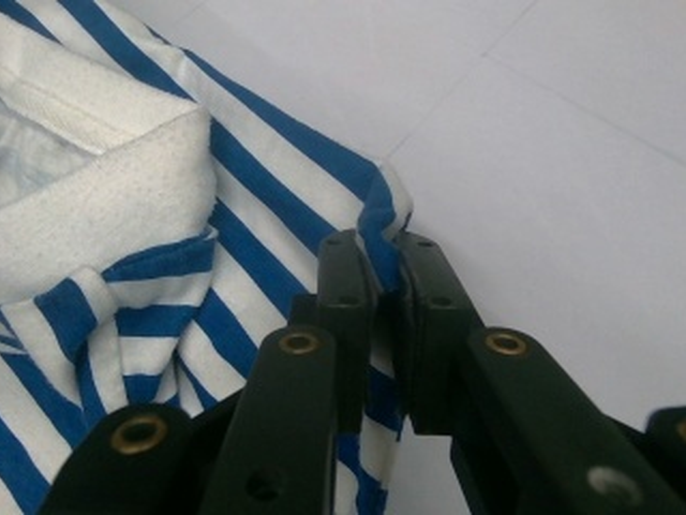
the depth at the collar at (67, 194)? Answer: About 4in
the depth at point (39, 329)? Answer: About 4in
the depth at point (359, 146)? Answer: About 7in
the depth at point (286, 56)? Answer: About 8in
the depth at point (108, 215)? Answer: About 4in
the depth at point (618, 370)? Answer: About 6in
